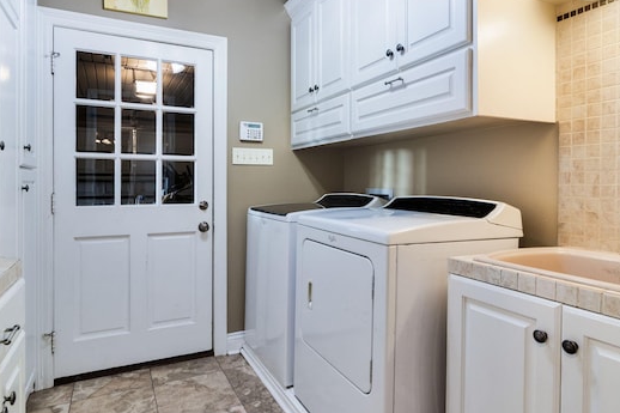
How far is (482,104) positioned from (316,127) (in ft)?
3.81

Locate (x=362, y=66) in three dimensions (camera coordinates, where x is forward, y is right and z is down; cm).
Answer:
(186, 26, -69)

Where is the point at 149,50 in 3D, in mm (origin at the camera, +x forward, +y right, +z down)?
(2283, -985, -951)

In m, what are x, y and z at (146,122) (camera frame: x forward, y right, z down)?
(2.31, -1.01, -0.52)

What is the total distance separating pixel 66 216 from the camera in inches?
83.3

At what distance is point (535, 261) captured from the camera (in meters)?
1.32

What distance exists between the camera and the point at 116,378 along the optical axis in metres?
2.19

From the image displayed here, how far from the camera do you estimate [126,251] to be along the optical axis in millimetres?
2251

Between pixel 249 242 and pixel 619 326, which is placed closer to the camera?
pixel 619 326

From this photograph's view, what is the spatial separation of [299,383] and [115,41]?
2160mm

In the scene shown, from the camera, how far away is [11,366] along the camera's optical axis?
1006 millimetres

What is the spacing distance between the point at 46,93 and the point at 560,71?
2484mm

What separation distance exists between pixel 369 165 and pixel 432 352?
1456 mm

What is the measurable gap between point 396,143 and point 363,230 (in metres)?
1.12

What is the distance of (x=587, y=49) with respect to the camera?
140cm

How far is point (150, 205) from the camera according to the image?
7.57 feet

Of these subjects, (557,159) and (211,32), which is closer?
(557,159)

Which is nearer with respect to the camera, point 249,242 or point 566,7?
point 566,7

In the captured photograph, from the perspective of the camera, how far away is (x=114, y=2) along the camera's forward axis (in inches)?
85.5

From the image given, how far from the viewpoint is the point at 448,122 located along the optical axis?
5.01 ft

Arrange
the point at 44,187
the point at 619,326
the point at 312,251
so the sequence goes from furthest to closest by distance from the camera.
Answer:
the point at 44,187, the point at 312,251, the point at 619,326

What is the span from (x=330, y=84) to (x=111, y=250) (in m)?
1.61

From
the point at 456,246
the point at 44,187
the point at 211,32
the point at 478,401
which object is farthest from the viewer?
the point at 211,32
